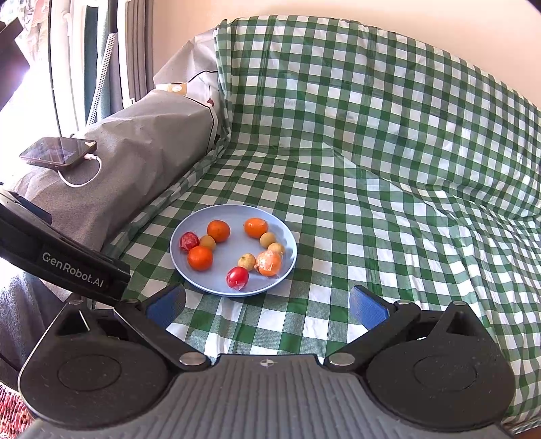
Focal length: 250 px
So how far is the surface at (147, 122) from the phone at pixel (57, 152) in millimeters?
I get 193 mm.
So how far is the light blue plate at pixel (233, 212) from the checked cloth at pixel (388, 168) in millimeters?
I get 473 mm.
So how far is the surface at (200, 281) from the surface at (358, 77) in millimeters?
I get 636 mm.
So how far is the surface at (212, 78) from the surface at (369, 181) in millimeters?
I get 539 mm.
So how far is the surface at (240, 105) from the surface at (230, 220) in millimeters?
I get 408 mm.
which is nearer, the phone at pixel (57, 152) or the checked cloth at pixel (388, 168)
The phone, it seems.
